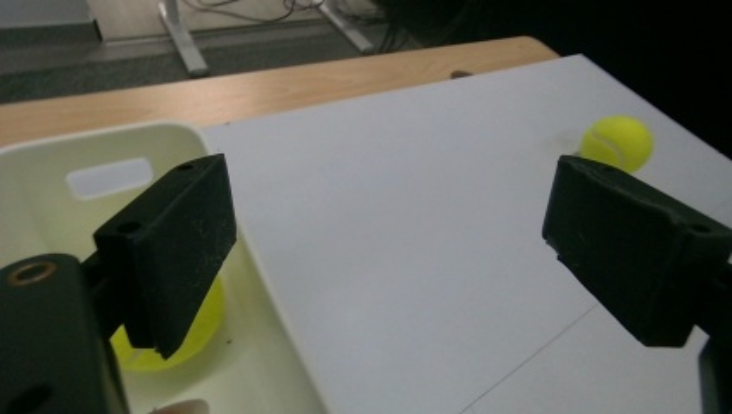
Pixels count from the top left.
Query: Measure the straight-line distance from the spot at pixel x=30, y=206 to the white bin at x=52, y=199.
Result: 0.010 metres.
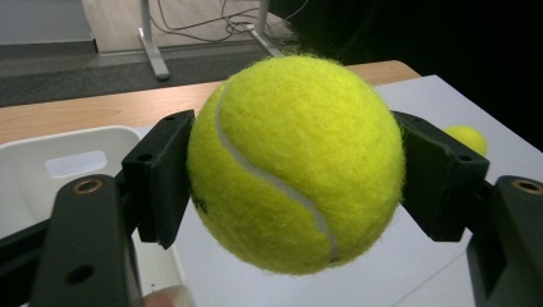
Query: Measure the straight-line distance from the spot at pixel x=328, y=210 to the spot at pixel x=480, y=271.
Result: 0.045 metres.
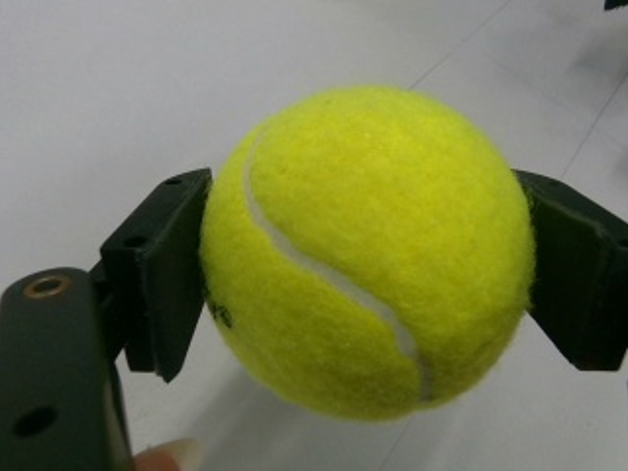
Query: Measure the straight-line distance from the ball at x=367, y=250 to the spot at pixel x=248, y=154.
Result: 0.026 metres.
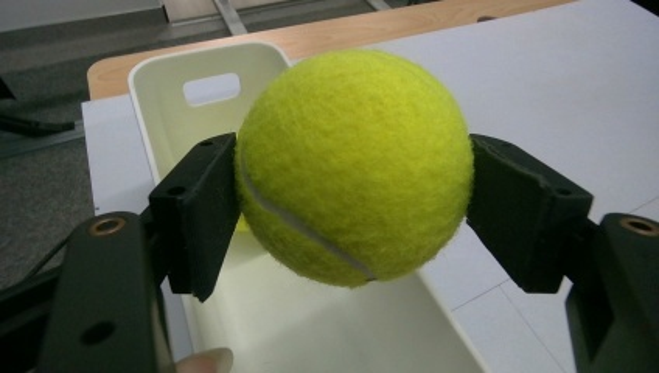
Query: Measure the straight-line distance from the spot at pixel x=423, y=167 to the white bin at x=163, y=100.
Result: 0.225 metres.
